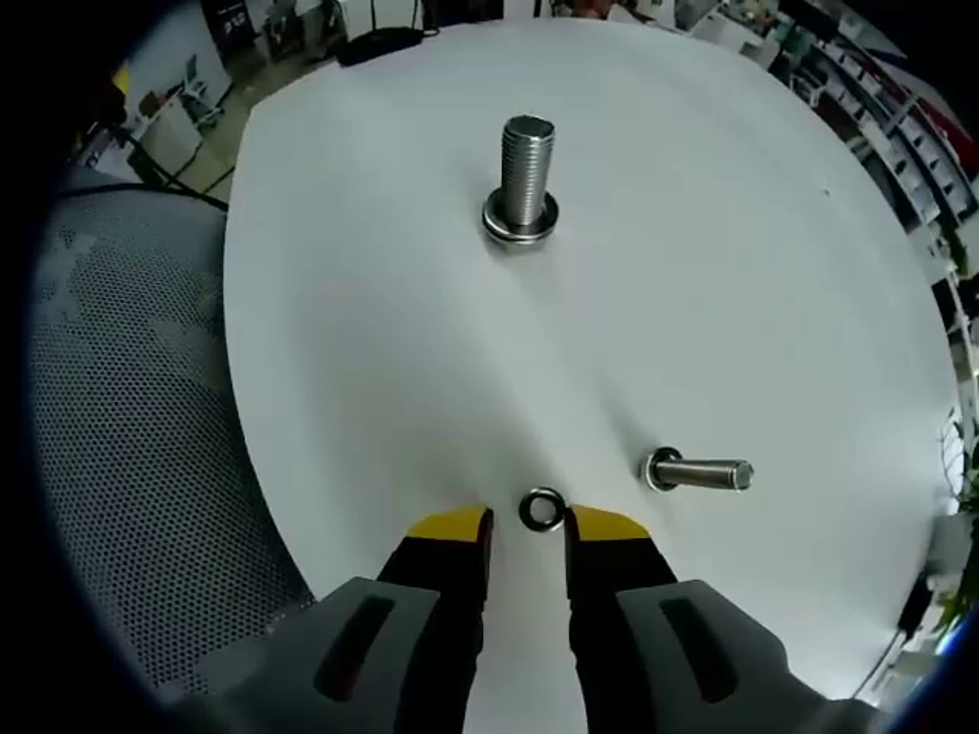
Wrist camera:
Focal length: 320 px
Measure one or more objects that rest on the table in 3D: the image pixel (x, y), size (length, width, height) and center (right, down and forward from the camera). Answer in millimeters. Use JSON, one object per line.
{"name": "silver metal bolt", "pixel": [666, 468], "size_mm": [18, 17, 61], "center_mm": [71, 38, 97]}
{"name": "silver metal bolt", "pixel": [520, 213], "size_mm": [34, 27, 67], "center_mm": [13, -71, 123]}

